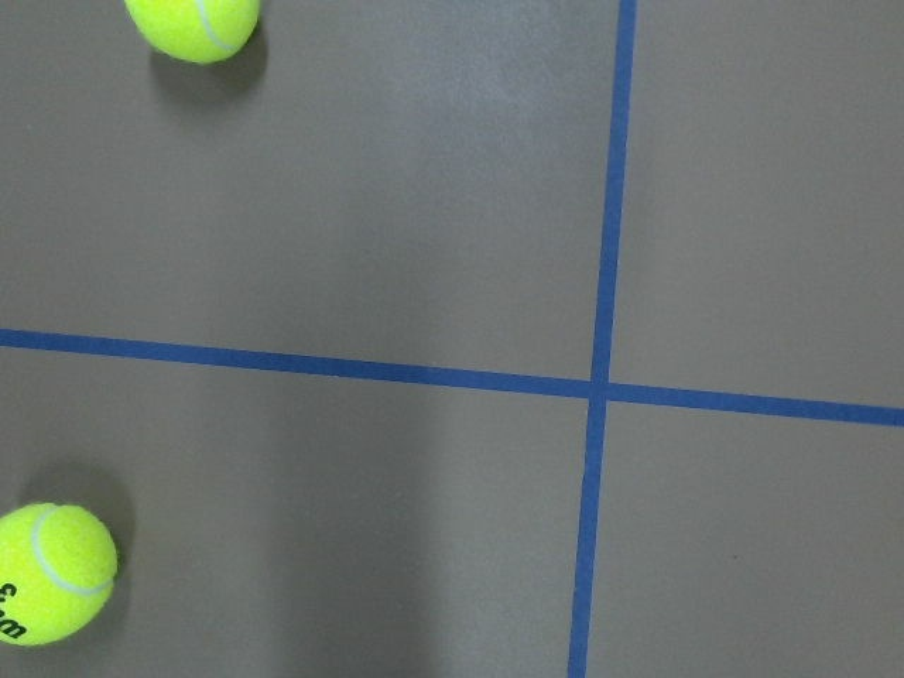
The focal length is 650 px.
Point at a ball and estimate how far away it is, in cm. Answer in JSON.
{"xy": [58, 551], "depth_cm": 31.7}
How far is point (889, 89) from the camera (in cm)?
36.9
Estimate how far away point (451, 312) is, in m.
0.372
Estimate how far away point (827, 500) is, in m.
0.362
